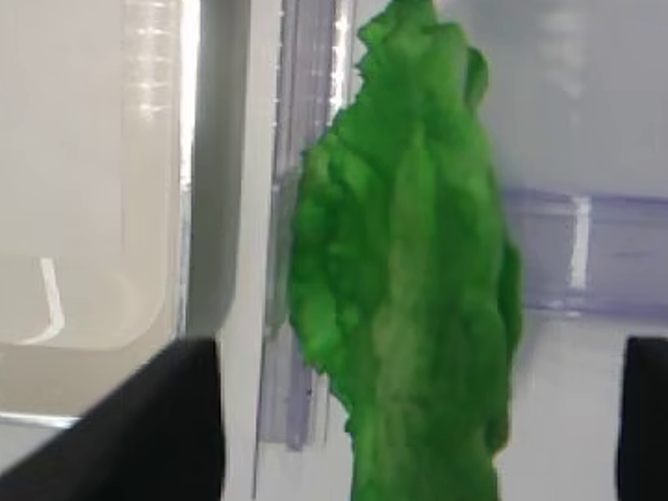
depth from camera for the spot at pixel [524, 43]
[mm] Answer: 228 mm.
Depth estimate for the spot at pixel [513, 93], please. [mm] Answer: 232 mm.
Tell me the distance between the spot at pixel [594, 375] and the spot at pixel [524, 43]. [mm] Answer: 94 mm.
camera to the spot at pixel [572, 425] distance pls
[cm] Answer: 25.4 cm.
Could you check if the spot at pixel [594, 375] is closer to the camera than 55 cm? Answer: Yes.
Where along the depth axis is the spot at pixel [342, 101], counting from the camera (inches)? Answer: 9.3 in.
